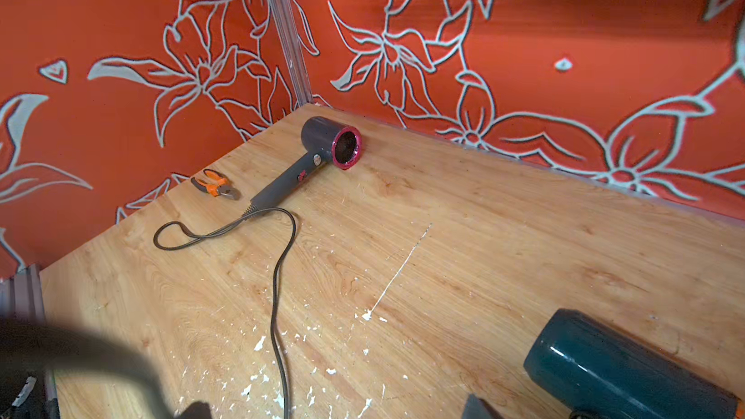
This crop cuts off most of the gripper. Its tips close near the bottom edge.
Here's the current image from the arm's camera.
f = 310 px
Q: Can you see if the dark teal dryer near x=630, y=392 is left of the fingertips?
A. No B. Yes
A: A
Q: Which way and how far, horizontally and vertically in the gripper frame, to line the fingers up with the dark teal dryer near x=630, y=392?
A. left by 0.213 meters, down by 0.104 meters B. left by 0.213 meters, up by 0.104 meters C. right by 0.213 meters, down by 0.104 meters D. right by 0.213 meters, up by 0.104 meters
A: C
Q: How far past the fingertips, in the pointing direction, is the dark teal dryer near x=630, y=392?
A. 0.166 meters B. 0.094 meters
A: B
